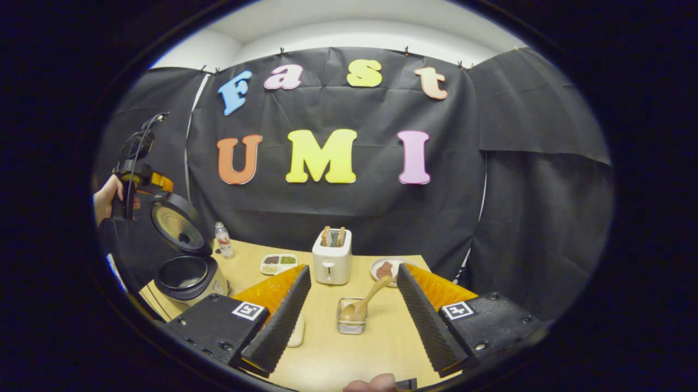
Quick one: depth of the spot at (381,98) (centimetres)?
79.1 cm

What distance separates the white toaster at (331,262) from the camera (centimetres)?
53.4 cm

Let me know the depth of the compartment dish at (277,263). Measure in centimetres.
66.1 cm

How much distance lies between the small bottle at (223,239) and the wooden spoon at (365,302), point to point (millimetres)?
651 mm

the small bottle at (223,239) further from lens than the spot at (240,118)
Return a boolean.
false

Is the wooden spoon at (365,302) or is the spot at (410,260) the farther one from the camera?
the spot at (410,260)

